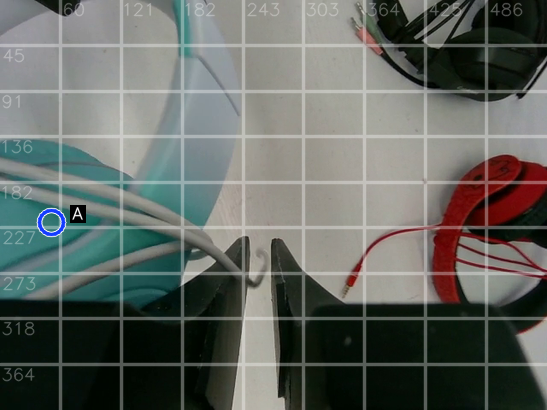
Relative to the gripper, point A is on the left.
